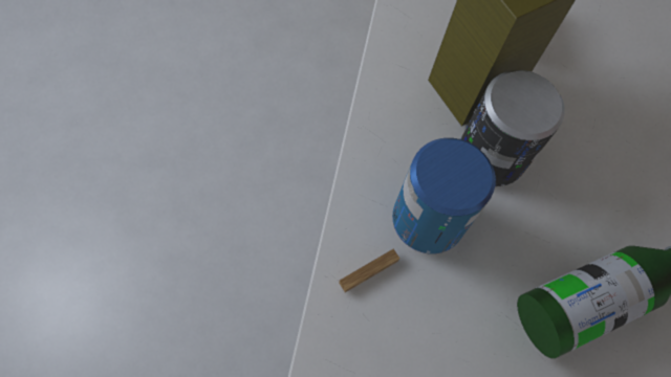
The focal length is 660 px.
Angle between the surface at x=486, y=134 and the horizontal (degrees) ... 90
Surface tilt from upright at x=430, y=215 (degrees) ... 0
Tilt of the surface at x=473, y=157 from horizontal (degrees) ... 0
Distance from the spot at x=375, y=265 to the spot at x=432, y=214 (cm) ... 10
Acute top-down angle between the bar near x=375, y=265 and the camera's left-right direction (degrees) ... 32
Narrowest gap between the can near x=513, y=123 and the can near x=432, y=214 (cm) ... 3
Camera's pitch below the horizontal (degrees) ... 66
